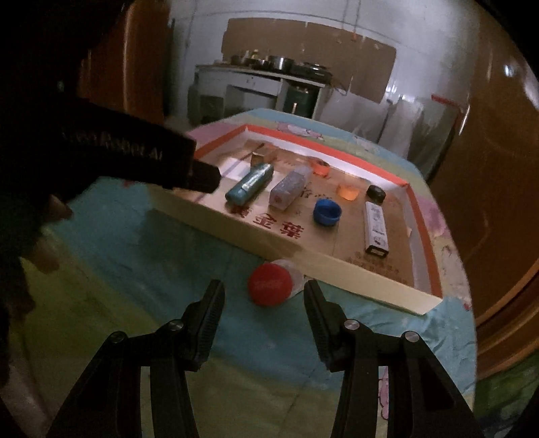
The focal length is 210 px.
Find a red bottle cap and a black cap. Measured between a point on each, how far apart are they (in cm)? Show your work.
Red bottle cap: pixel (270, 283), depth ~ 13.7 cm
Black cap: pixel (375, 192), depth ~ 27.1 cm
Difference across the image ~ 18.1 cm
Depth difference = 27.1 - 13.7 = 13.4 cm
Distance = sqrt(difference across the image**2 + depth difference**2) = sqrt(18.1**2 + 13.4**2) = 22.5 cm
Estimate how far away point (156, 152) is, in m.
0.055
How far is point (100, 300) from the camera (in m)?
0.119
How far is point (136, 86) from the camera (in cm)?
20.4
